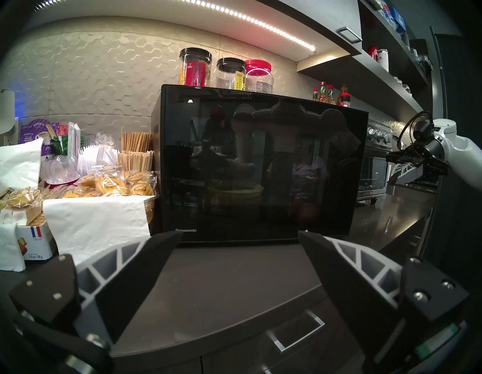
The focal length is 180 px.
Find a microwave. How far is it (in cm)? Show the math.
Location: (251, 166)
Edge pixels: (249, 241), (261, 93)
Apparent size = sqrt((261 - 249)^2 + (241 - 93)^2) = 148 px
Physical size ≈ 29.0 cm
Distance = focal length * physical size / apparent size = 180 * 29.0 / 148 = 35.3 cm
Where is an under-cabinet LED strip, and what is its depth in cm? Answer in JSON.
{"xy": [251, 18], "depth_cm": 52.7}
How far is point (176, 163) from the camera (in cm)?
32.2
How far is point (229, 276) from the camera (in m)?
0.292
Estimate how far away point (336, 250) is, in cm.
7.6
